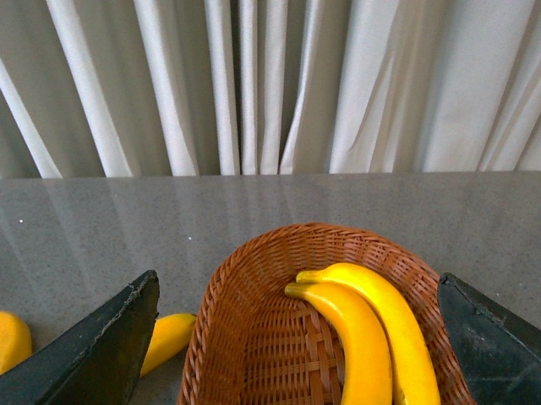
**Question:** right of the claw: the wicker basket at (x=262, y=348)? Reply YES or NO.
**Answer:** NO

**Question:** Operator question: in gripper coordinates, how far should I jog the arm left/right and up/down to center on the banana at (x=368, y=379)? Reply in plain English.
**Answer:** The sideways and vertical offset from the gripper's axis to the banana at (x=368, y=379) is 2.7 inches to the right and 6.9 inches down.

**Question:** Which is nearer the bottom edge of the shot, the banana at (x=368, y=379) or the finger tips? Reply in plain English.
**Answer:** The banana at (x=368, y=379) is nearer the bottom of the shot than the finger tips.

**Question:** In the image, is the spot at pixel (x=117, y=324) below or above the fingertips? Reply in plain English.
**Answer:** In the image, the spot at pixel (x=117, y=324) is below the fingertips.

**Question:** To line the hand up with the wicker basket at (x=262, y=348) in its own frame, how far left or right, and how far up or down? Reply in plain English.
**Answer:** It's 0.7 inches to the left and 8.7 inches down in the gripper's frame.

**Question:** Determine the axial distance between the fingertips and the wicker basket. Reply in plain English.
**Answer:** 5.7 inches more.

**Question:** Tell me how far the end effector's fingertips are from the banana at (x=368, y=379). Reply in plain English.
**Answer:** Around 8.1 inches, I'd say.

